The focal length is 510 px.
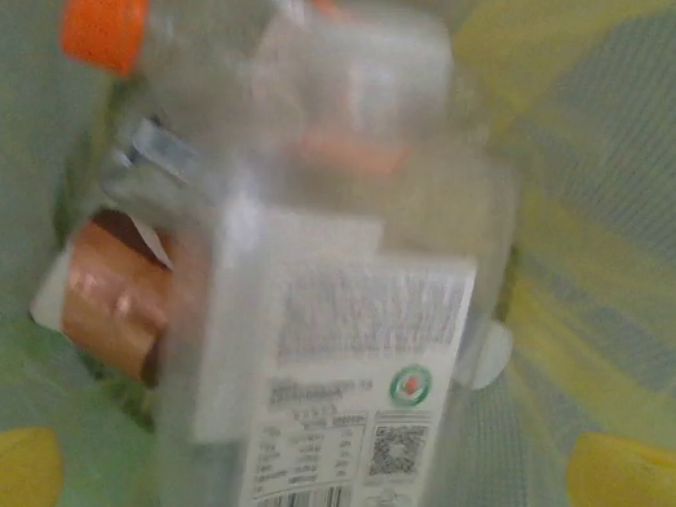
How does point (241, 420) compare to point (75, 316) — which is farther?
point (75, 316)

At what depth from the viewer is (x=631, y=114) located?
156mm

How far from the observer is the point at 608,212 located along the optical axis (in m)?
0.183

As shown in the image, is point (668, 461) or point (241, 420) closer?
point (668, 461)

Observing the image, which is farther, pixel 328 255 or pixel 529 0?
pixel 529 0

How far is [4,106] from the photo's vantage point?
0.483 feet

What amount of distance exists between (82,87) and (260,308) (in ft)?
0.406

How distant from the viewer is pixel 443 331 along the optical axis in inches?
5.33

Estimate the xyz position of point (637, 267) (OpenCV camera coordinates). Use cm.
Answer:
(10.2, 0.5, 17.5)

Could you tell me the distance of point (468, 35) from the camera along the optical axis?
0.609ft

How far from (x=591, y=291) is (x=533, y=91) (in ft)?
0.260

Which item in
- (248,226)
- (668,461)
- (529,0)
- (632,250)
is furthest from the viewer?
(632,250)

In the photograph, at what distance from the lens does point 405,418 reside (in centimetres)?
13.8

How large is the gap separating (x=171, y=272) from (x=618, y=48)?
0.160m

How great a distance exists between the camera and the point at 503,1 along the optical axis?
16.2cm

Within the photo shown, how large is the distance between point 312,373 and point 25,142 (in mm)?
126

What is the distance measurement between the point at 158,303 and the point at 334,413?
85 millimetres

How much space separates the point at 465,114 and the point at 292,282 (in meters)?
0.129

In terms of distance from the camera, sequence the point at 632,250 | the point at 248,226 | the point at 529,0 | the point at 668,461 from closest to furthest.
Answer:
the point at 668,461 < the point at 248,226 < the point at 529,0 < the point at 632,250

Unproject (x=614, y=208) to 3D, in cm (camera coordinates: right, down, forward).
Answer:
(9.6, -1.5, 17.9)

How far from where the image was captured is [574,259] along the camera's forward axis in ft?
0.678

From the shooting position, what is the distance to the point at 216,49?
150mm

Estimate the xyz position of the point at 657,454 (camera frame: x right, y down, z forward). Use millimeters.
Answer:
(51, 32, 82)
